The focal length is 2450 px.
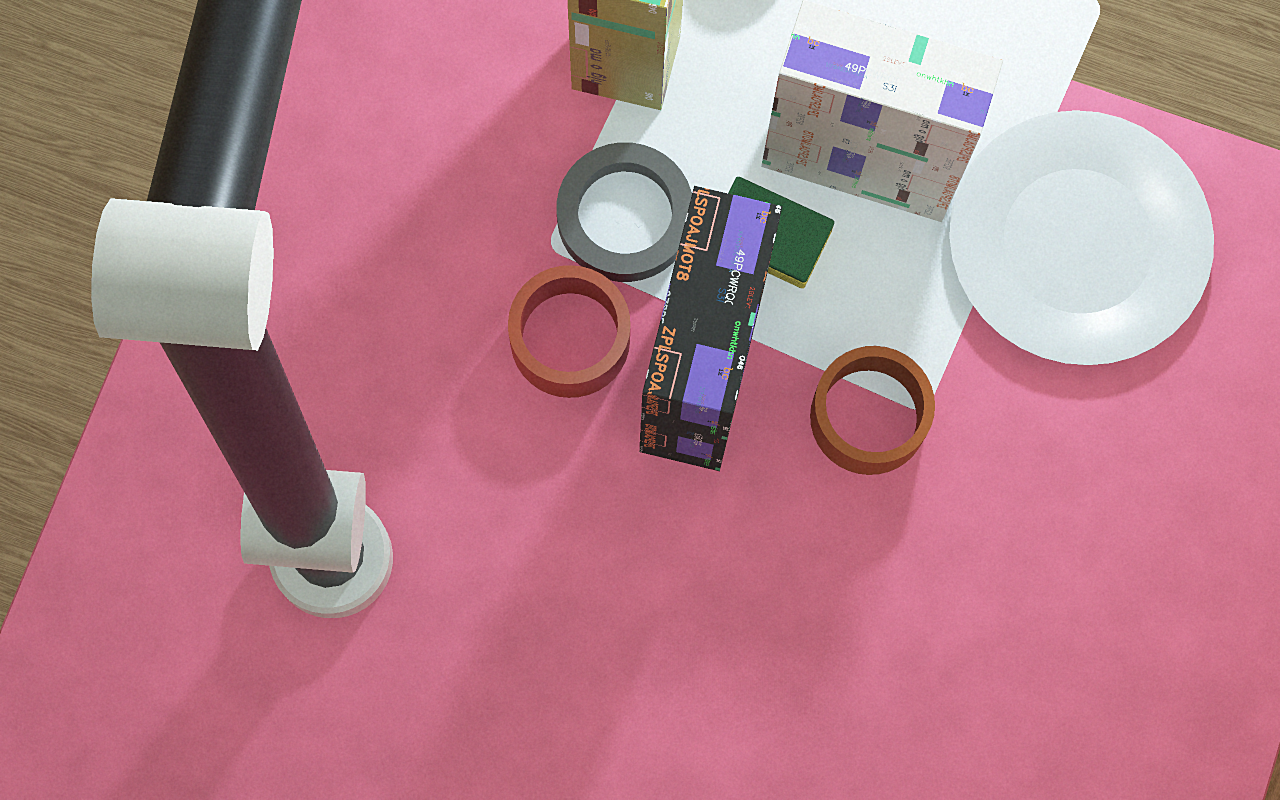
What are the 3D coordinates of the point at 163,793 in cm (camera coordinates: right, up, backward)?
(-36.4, -30.1, -186.7)

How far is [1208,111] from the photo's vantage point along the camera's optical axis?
287.0 centimetres

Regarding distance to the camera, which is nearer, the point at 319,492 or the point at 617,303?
the point at 319,492

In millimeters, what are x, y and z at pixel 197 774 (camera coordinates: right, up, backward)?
(-339, -287, -1871)

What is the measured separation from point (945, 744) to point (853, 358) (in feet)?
1.00

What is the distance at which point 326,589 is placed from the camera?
1868 mm

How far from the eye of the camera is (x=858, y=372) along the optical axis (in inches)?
76.58

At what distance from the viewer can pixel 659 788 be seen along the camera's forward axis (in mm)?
1872

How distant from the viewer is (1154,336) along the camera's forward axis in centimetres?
193.8

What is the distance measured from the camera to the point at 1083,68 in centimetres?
288.1

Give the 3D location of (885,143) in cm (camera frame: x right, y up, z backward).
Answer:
(18.5, 19.3, -184.0)

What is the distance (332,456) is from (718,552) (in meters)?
0.31

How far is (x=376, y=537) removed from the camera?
187.7cm

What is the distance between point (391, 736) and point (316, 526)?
0.920 ft

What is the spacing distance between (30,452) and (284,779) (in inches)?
39.94

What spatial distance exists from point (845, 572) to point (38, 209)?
1.30m

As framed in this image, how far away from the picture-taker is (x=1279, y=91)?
2877 mm

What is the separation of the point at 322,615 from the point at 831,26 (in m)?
0.59

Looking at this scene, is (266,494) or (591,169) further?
(591,169)

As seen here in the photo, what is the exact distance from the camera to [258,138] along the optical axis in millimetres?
1261
